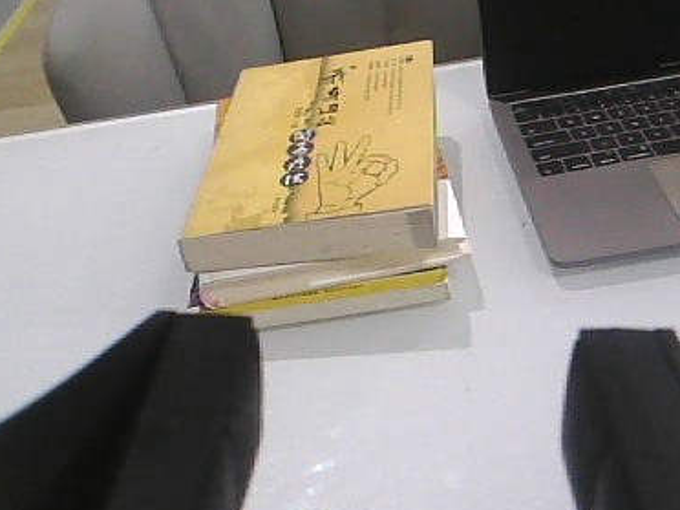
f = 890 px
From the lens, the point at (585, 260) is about 51.6 centimeters away.
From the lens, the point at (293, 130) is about 58.1 centimeters away.
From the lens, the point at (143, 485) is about 8.6 centimeters away.
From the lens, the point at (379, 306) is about 52.2 centimeters away.
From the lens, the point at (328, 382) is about 48.9 centimeters away.
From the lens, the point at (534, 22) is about 65.3 centimeters away.
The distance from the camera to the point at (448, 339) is 49.8 centimeters.
